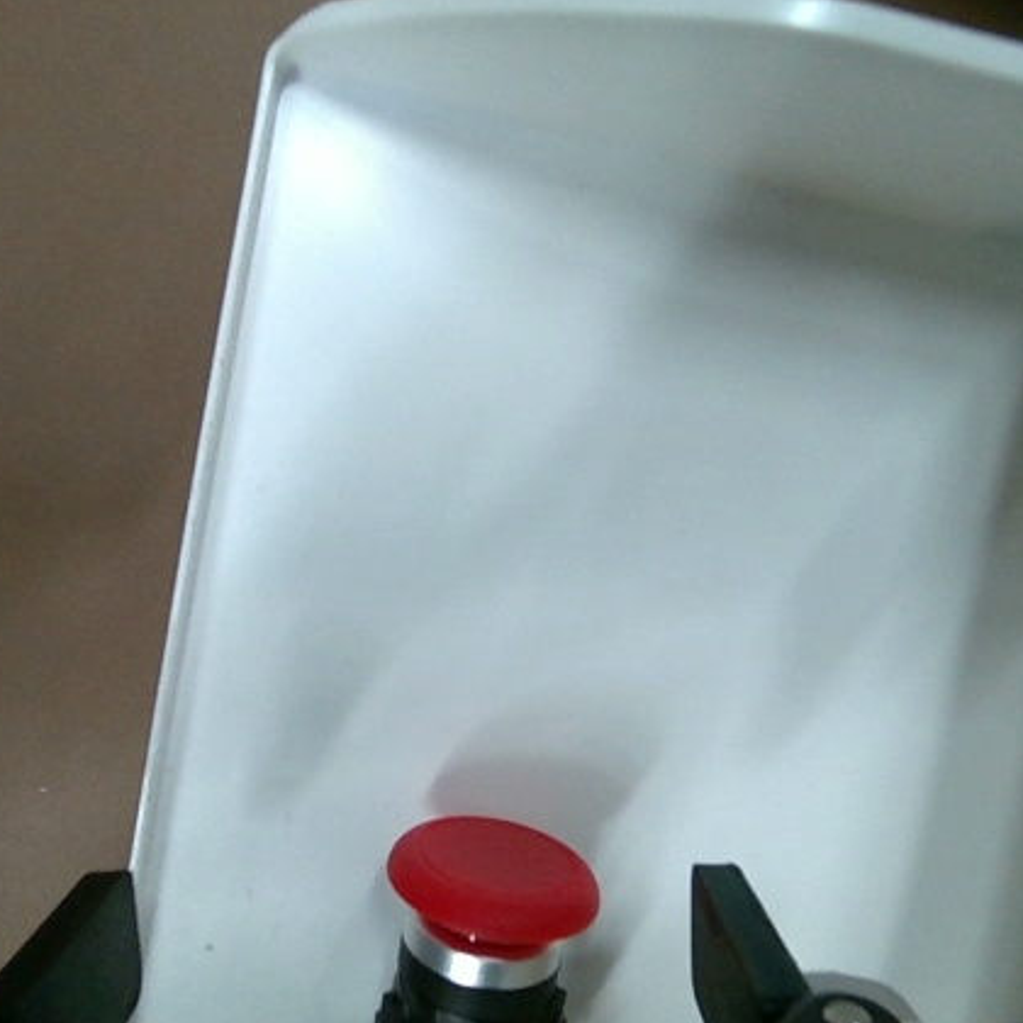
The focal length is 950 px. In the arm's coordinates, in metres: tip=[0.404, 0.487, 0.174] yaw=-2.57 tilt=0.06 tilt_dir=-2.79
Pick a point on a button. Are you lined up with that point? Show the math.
Button: at (493, 880)
Where the gripper would land: (413, 872)
Error right in the image ≈ 0.014 m
Error up in the image ≈ -0.002 m
Image right, in the arm's axes = (cos(yaw), sin(yaw)) = (cos(-2.57), sin(-2.57)) = (-0.841, -0.541)
Image up, in the arm's axes = (-sin(yaw), cos(yaw)) = (0.541, -0.841)
Move = error right × image right + error up × image up = 0.014 × (-0.841, -0.541) + (-0.002) × (0.541, -0.841) = (-0.013, -0.006) m
Goal = tip + move = (0.404, 0.487) + (-0.013, -0.006) = (0.391, 0.481) m
Distance to move = √((-0.013)² + (-0.006)²) = 0.014 m
Lined up (within 0.02 m)? 0.014 < 0.02, so yes
